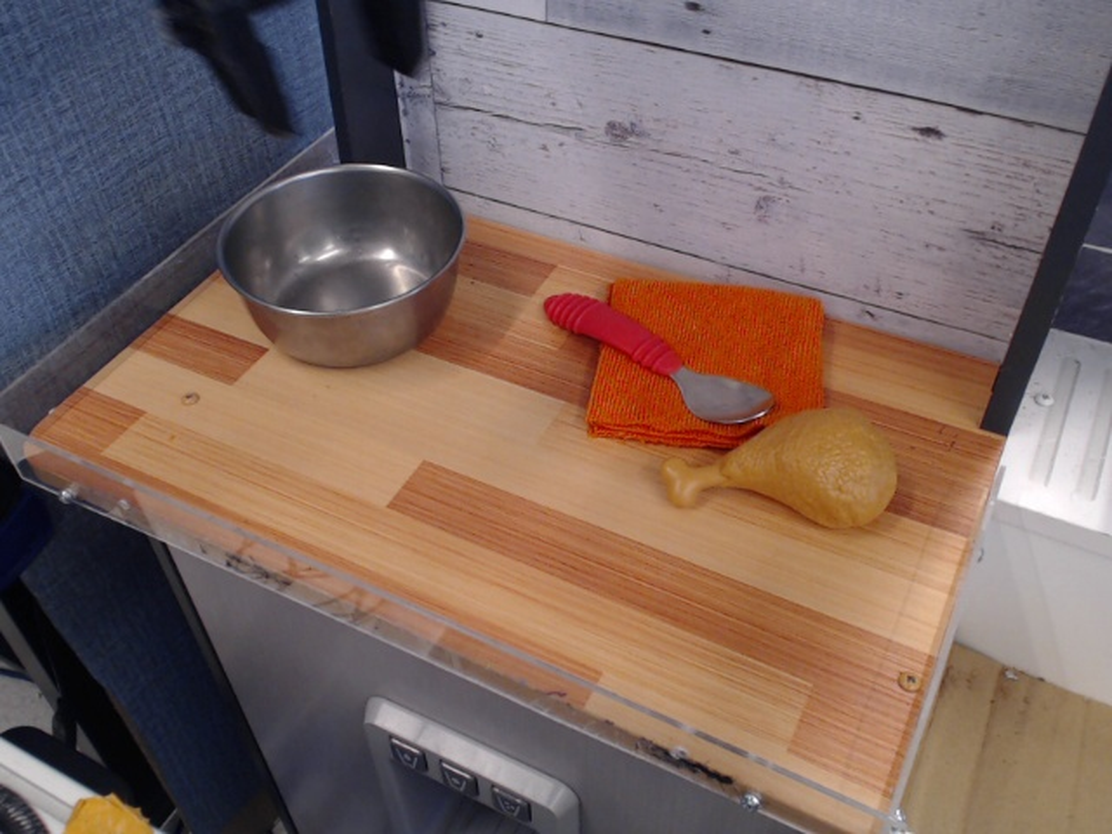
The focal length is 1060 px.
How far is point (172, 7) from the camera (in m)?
0.328
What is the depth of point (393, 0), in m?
0.376
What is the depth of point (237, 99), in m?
0.367
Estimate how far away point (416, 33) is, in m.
0.375
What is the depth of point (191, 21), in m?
0.329
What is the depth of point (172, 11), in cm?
32.8
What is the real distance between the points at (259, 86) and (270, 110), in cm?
0.9
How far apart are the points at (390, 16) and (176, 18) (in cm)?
8.5
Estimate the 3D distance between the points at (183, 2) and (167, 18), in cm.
0.8
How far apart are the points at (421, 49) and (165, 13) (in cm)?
8.8
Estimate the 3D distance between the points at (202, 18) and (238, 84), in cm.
2.2
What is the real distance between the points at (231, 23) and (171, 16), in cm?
1.9
